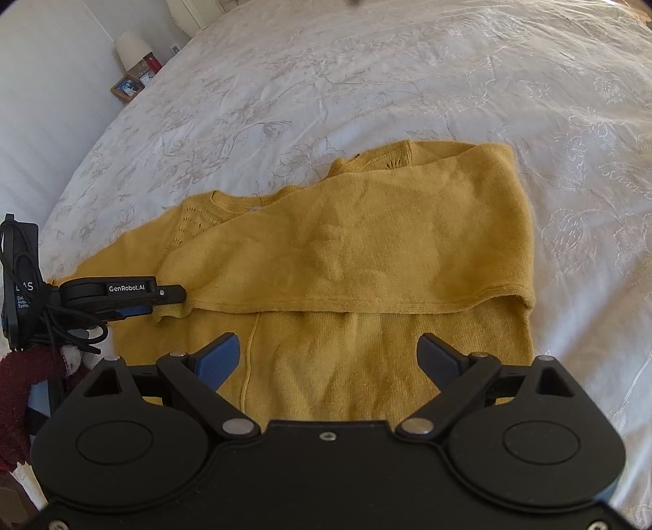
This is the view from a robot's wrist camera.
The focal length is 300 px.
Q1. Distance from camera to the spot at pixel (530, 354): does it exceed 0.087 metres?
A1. yes

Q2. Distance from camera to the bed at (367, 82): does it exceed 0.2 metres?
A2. yes

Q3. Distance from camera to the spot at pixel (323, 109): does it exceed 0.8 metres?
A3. no

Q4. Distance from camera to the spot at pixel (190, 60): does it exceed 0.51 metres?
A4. yes

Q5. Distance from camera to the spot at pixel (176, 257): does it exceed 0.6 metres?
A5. no

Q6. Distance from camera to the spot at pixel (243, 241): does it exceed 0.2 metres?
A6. yes

